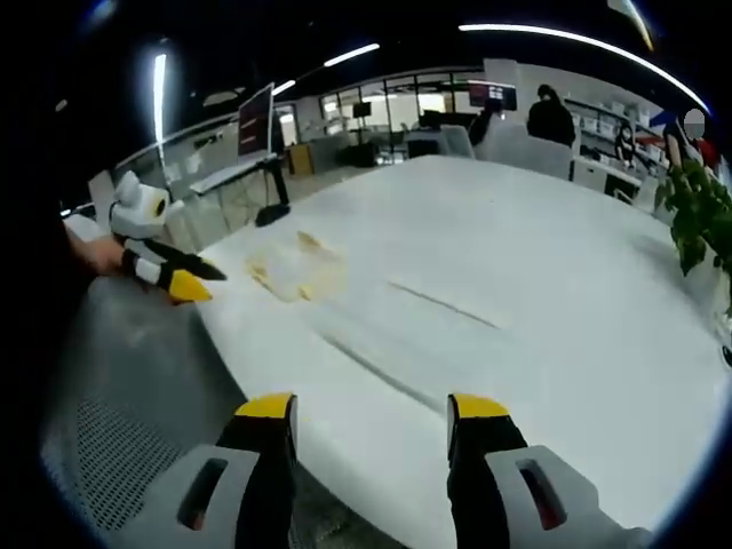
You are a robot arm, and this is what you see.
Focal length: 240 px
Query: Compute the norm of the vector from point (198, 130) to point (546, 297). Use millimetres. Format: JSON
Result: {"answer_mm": 6270}
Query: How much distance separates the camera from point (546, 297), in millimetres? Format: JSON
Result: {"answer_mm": 246}
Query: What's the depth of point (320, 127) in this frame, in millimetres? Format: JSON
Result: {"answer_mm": 4665}
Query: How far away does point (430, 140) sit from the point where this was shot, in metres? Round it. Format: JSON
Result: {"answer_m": 3.78}
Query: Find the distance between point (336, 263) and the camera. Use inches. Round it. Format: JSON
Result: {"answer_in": 14}
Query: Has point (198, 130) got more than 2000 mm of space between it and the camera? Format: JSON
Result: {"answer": true}
